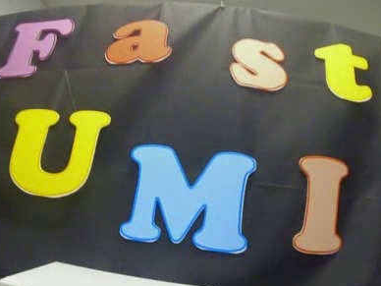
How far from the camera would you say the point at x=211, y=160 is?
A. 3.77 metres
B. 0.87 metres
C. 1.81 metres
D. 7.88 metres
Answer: B
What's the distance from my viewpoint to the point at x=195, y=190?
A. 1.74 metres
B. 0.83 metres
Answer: B
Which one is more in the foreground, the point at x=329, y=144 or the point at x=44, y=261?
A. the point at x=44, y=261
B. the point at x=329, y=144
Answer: A
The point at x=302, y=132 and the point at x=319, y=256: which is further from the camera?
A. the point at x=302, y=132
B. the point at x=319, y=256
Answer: A
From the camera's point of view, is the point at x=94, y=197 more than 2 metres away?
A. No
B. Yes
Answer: A
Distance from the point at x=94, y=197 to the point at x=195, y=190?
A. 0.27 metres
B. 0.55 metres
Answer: A
